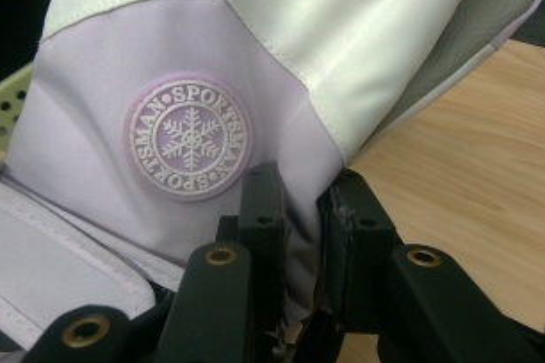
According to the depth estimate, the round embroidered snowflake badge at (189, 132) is 9.2 cm from the camera.
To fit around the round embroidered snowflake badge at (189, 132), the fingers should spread 2.8 cm.
